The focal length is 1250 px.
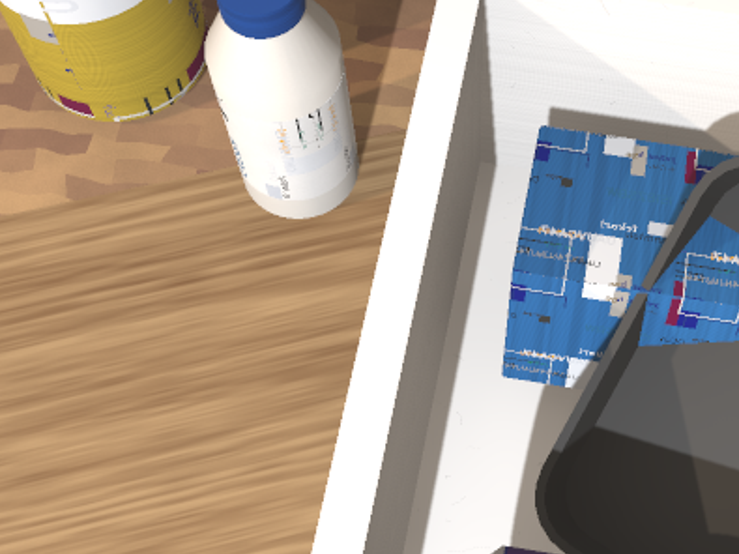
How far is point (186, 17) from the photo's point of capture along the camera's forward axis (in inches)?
20.78

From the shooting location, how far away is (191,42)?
54.0 cm

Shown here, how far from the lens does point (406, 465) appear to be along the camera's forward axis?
42.5cm

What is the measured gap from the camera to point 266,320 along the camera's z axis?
51.0 cm

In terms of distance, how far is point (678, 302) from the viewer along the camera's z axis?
0.41 m

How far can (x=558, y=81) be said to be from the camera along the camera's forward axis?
47.1 centimetres

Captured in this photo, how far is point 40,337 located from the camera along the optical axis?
1.686 ft
